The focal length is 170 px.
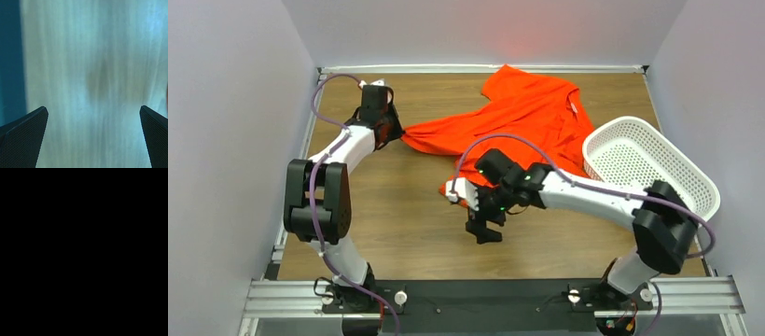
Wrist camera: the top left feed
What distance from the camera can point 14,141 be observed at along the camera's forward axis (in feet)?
0.32

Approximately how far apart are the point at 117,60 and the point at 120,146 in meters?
0.12

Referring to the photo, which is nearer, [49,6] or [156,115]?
[156,115]

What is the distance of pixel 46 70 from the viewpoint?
0.23 meters

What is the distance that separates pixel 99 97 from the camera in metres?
0.22

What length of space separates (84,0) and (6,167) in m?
0.19

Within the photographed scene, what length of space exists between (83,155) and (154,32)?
0.618 feet

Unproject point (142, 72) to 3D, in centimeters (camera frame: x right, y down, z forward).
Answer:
(7.1, -1.4, 20.2)

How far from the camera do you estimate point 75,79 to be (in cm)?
22.4

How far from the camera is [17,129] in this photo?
101 mm

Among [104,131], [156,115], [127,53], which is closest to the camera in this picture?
[156,115]

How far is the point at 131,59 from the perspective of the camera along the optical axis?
20.3 centimetres

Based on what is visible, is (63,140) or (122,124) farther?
(63,140)

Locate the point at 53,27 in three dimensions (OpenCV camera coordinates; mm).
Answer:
(-38, -70, 220)

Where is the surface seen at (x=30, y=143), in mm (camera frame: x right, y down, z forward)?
(-36, 40, 118)

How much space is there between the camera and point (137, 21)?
19.5 cm

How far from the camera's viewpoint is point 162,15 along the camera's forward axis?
0.19 metres

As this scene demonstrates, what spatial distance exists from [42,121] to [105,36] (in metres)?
0.12

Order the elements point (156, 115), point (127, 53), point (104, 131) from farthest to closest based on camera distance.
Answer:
point (104, 131) → point (127, 53) → point (156, 115)

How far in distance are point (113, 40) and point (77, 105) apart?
0.316ft

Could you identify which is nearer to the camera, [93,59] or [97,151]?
[93,59]

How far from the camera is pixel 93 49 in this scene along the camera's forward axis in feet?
0.69

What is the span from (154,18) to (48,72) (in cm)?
14.6
